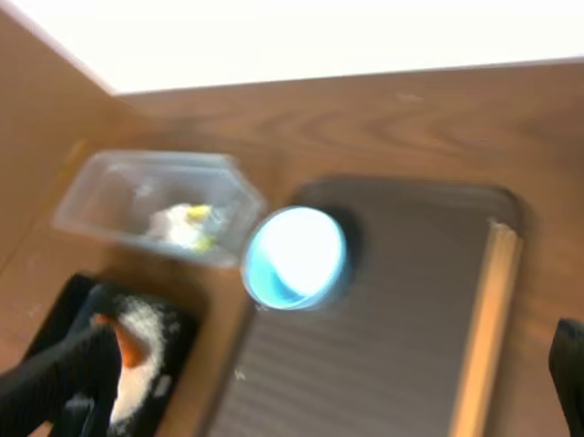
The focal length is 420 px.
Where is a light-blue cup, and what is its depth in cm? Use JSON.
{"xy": [297, 252], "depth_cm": 51.2}
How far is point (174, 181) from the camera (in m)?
0.67
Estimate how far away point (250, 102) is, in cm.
73.4
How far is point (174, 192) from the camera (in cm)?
69.3
